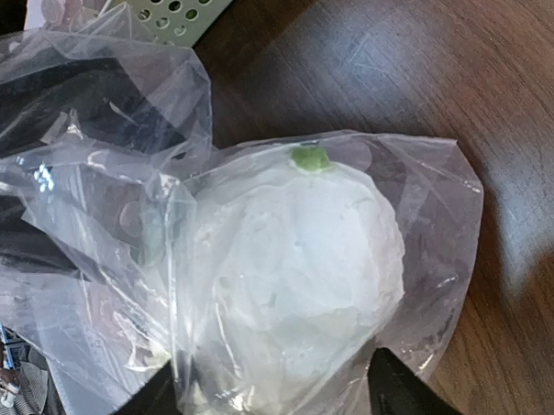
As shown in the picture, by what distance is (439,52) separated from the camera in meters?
0.118

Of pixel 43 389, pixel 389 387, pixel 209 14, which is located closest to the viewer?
pixel 389 387

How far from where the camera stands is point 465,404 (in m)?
0.108

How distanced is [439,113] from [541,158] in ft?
0.164

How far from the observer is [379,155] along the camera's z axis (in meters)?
0.135

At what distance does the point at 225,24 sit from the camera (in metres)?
0.198

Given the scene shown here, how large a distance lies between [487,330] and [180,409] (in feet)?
0.408

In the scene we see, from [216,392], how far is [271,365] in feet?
0.063

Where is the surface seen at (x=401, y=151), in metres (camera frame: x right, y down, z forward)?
(0.055, -0.025, 0.130)

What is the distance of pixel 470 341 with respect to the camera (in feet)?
0.363

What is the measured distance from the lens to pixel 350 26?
14.3 cm

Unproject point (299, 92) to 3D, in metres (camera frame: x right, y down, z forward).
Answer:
(0.012, -0.063, 0.163)

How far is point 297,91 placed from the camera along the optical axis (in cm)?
16.3

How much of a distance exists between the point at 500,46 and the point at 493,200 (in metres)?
0.070

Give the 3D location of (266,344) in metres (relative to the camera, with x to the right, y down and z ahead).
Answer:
(-0.003, 0.038, 0.081)

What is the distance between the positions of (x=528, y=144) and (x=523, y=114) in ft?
0.043

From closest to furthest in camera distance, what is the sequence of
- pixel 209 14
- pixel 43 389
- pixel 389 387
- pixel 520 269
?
pixel 389 387 → pixel 520 269 → pixel 209 14 → pixel 43 389

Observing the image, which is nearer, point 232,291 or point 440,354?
point 232,291

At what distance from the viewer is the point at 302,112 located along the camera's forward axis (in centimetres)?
16.2

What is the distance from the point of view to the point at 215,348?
0.270ft

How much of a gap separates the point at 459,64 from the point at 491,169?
0.049 meters

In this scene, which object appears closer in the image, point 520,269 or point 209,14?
point 520,269

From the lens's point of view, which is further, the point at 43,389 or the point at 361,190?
the point at 43,389
